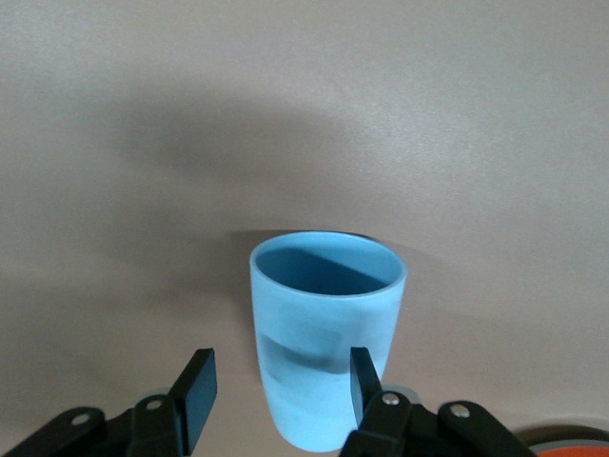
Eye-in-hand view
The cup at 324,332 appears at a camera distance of 14.4 cm.
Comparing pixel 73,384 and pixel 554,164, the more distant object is pixel 73,384.
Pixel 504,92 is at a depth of 19.4 cm.
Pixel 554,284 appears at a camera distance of 22.1 cm.
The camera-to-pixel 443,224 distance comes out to 21.4 cm.
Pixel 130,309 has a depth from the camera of 23.1 cm.
